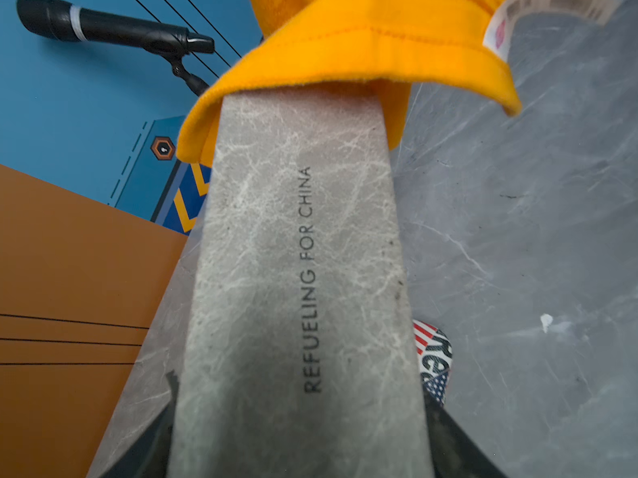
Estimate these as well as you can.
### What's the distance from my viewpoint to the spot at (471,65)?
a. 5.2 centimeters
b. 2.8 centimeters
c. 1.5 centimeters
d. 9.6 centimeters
d. 9.6 centimeters

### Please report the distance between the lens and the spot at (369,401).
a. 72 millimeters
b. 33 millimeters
a. 72 millimeters

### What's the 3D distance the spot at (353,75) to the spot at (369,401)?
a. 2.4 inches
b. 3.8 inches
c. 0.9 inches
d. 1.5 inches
b. 3.8 inches

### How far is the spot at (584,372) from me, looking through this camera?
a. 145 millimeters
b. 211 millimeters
b. 211 millimeters

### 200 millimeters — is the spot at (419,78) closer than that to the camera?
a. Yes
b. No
a. Yes

